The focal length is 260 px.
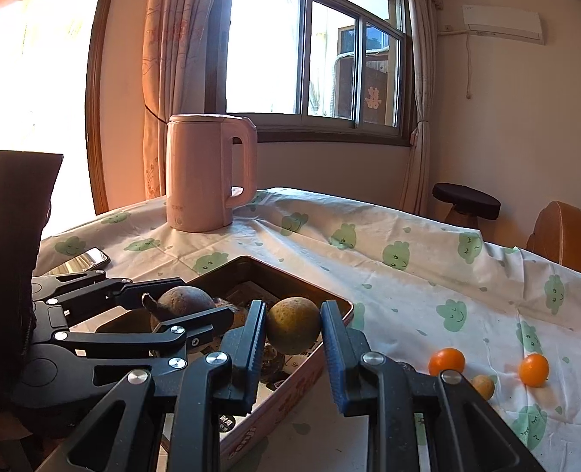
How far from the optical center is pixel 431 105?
188.7cm

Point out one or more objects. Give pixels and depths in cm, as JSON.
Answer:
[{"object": "yellowish fruit", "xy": [293, 326], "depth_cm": 10.7}]

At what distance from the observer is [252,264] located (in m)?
0.308

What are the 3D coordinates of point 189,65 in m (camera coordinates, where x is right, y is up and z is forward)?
(-0.410, 0.692, 0.844)

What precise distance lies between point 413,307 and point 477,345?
9.9 cm

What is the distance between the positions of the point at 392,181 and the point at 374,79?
887 millimetres

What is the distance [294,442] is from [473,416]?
0.152 m

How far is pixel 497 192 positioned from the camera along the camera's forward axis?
70.03 inches

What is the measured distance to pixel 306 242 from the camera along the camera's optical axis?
42.9 centimetres

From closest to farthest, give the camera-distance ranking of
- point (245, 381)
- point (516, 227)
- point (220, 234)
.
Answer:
point (245, 381), point (220, 234), point (516, 227)

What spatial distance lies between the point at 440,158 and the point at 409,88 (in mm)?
737

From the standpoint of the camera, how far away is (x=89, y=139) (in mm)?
793

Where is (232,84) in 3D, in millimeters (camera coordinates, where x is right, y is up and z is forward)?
(-297, 780, 1176)

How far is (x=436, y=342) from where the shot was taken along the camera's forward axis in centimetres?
23.7

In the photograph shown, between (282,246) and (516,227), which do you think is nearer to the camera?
(282,246)

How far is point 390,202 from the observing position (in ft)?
7.128

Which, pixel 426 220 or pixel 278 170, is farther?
pixel 278 170

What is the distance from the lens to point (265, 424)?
14.7 cm
